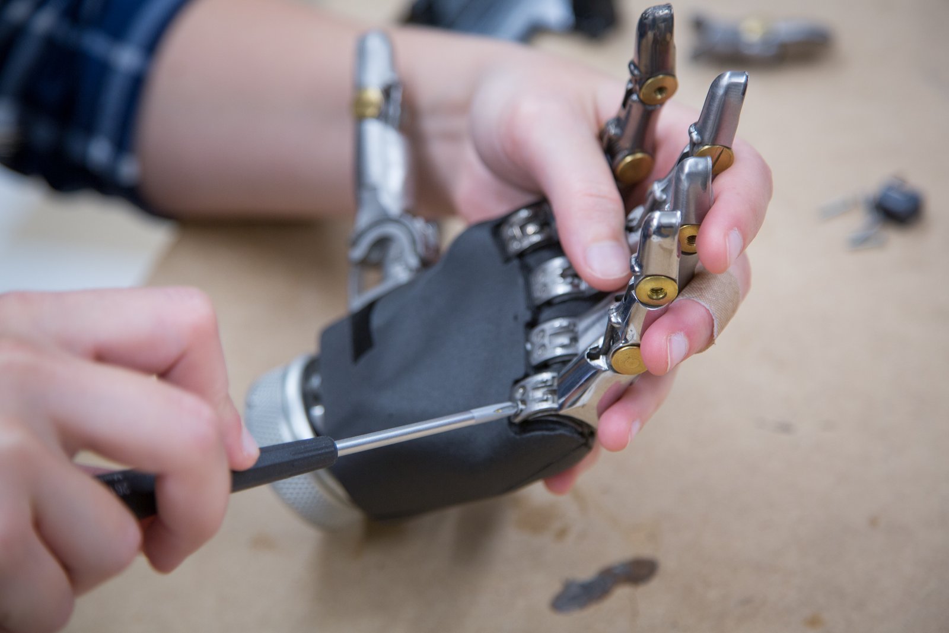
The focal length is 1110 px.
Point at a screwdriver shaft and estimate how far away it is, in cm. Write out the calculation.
Location: (425, 429)
Opposite edges: (336, 448), (518, 406)
Apparent size = sqrt((518 - 336)^2 + (448 - 406)^2) = 187 px
Actual size: about 5.1 cm
Distance from the camera = focal length * actual size / apparent size = 1110 * 5.1 / 187 = 30.3 cm
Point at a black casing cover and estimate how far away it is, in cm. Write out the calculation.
Location: (440, 378)
Opposite edges: (387, 518), (500, 221)
Apparent size = sqrt((500 - 387)^2 + (518 - 221)^2) = 318 px
Actual size: about 9.4 cm
Distance from the camera = focal length * actual size / apparent size = 1110 * 9.4 / 318 = 32.8 cm
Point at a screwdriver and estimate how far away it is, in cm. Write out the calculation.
Location: (303, 456)
Opposite edges: (116, 493), (520, 408)
Apparent size = sqrt((520 - 116)^2 + (493 - 408)^2) = 413 px
Actual size: about 10.9 cm
Distance from the camera = focal length * actual size / apparent size = 1110 * 10.9 / 413 = 29.3 cm
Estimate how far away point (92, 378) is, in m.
0.247
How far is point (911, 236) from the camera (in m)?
0.465
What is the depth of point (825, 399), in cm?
40.2
